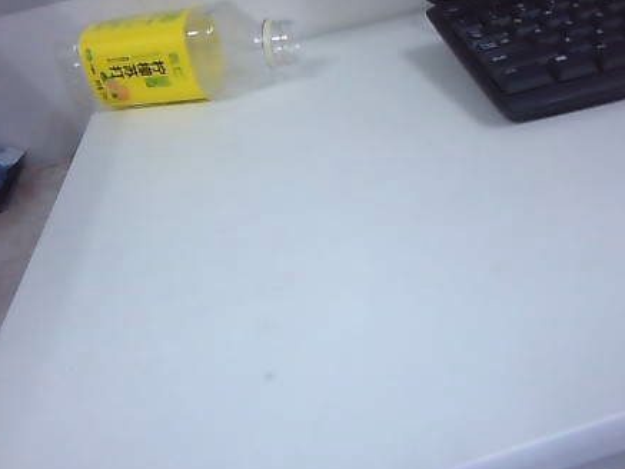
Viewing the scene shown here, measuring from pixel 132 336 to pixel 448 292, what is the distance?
0.133 metres

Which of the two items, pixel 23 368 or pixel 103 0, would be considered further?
pixel 103 0

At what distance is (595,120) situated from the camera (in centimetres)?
34.7

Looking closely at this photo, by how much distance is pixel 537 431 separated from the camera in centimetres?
19.3

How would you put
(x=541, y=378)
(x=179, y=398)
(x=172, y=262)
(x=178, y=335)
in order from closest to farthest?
(x=541, y=378)
(x=179, y=398)
(x=178, y=335)
(x=172, y=262)

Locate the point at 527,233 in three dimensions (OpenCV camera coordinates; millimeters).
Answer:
(92, 0, 276)

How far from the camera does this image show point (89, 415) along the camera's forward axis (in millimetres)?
241

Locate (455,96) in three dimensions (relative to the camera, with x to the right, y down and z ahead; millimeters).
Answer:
(90, -86, 409)

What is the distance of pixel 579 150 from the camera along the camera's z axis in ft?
1.064

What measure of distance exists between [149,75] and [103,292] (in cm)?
22.1

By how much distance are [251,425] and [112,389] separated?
2.50 inches

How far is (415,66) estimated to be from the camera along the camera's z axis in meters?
0.466

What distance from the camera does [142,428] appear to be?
229mm

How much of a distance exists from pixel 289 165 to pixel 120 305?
13.2cm

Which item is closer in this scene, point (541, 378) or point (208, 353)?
point (541, 378)

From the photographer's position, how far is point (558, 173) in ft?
1.019

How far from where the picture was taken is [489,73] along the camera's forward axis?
0.373 meters

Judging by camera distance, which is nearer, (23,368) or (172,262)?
(23,368)

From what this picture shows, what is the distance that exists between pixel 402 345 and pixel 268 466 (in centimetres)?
6.6

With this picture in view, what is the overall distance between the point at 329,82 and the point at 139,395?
11.72 inches

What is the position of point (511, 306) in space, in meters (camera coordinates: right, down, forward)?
(0.075, 0.027, 0.241)

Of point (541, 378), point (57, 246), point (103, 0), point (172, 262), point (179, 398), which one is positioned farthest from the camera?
point (103, 0)

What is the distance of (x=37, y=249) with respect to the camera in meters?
0.355
